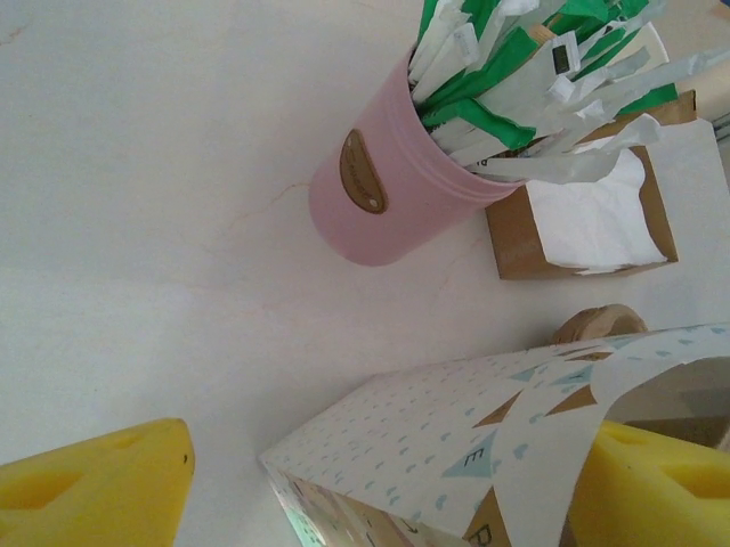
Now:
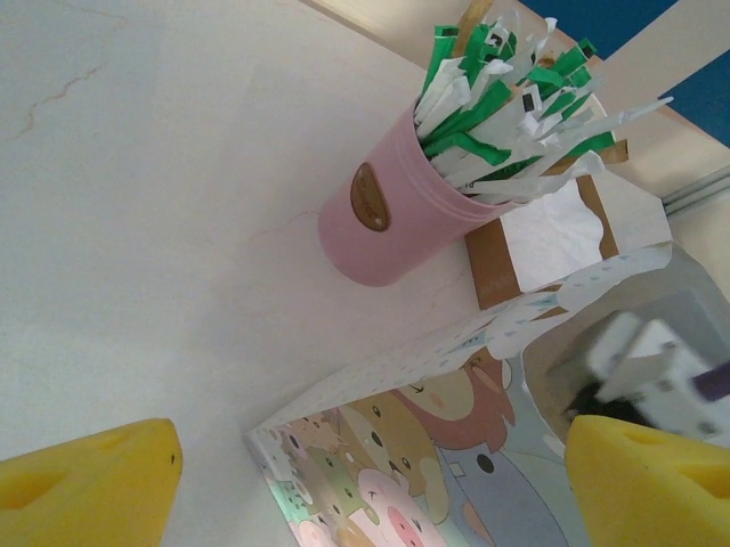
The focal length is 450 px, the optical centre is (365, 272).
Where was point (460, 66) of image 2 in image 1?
[463, 9]
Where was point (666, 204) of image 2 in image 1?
[717, 128]
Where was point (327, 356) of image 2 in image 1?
[325, 352]
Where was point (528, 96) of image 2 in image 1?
[561, 49]
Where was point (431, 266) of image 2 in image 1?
[443, 233]
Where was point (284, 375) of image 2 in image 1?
[277, 380]
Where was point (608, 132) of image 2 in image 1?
[670, 84]
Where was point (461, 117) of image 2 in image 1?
[467, 80]
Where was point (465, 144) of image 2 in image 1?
[474, 116]
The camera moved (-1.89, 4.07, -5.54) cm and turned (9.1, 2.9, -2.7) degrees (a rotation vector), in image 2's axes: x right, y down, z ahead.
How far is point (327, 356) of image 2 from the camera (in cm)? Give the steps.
In image 1: (325, 352)
Lens distortion: small
Corrected for the turn = (325, 352) rotated by (-9.1, -2.9, 2.7) degrees = (294, 427)
Shift in y = 427 − 356 = 71 px
Pixels from centre = 427 − 272 = 155 px
Depth = (focal length × move down − pixels from centre × move ahead) / shift = (450 × 4.07 − 155 × (-5.54)) / 71 = (1831.5 − (-858.7)) / 71 = 2690.2 / 71 = 37.9 cm
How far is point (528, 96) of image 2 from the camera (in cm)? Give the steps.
In image 1: (561, 49)
Lens distortion: small
Corrected for the turn = (561, 49) rotated by (-9.1, -2.9, 2.7) degrees = (532, 144)
Shift in y = 144 − 96 = 48 px
Pixels from centre = 144 − 272 = -128 px
Depth = (focal length × move down − pixels from centre × move ahead) / shift = (450 × 4.07 − (-128) × (-5.54)) / 48 = (1831.5 − 709.12) / 48 = 1122.38 / 48 = 23.4 cm
